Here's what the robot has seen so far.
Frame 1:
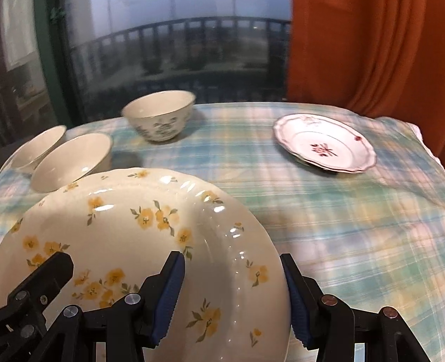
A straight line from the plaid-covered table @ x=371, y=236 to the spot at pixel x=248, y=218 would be 18.4 cm long.
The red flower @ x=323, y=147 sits 33.8 cm from the camera.
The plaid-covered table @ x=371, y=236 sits 20.6 cm from the camera.
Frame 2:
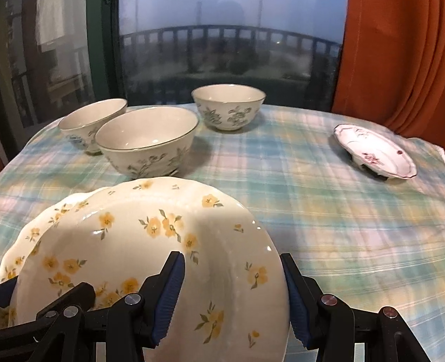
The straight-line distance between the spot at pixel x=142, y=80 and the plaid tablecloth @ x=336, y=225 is 69.3 cm.
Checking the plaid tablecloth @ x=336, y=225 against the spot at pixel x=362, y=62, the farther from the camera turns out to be the spot at pixel x=362, y=62.
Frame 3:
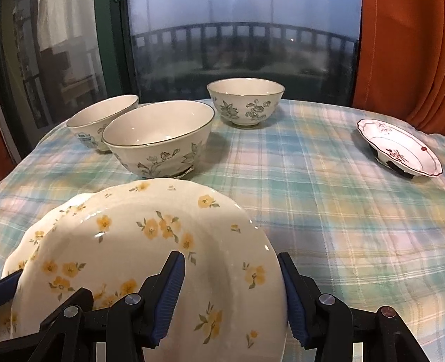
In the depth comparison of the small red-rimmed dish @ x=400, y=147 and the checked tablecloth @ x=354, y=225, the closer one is the checked tablecloth.
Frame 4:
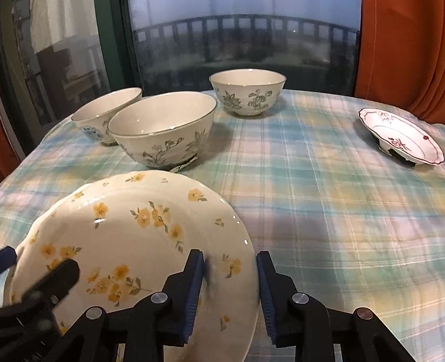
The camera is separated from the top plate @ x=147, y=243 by 15.8 cm.
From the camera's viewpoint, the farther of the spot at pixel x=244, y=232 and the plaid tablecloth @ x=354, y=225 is the plaid tablecloth @ x=354, y=225.
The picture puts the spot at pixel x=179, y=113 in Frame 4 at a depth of 27.2 cm.
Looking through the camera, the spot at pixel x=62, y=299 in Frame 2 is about 8.7 cm away.
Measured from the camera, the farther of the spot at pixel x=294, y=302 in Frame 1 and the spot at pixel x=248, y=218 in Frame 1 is the spot at pixel x=248, y=218 in Frame 1.
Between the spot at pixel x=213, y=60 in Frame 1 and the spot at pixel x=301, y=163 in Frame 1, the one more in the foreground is the spot at pixel x=301, y=163 in Frame 1.
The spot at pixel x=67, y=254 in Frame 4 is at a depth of 14.7 cm.
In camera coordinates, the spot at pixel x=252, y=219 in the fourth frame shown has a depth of 19.2 cm.
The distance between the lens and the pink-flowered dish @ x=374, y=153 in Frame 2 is 34.6 cm.
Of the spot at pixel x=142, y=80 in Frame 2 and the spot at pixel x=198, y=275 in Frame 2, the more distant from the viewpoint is the spot at pixel x=142, y=80 in Frame 2.
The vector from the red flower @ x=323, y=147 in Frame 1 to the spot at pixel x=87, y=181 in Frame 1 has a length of 34.1 cm.
